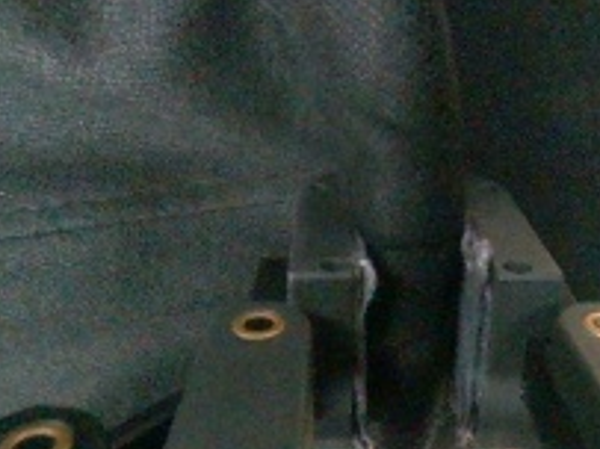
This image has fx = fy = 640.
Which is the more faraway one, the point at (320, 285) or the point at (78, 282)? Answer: Looks like the point at (78, 282).
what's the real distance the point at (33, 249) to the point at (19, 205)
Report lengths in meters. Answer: 0.011 m
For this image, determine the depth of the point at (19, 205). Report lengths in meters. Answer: 0.152 m from the camera.
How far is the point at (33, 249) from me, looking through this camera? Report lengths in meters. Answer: Around 0.152 m.
